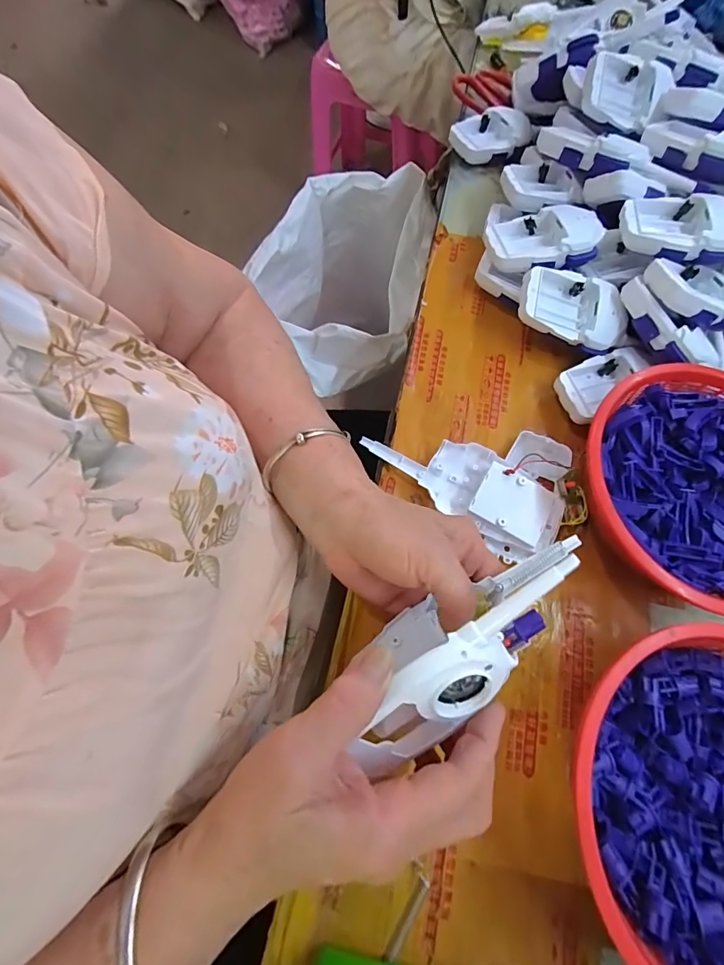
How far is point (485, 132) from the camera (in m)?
0.516
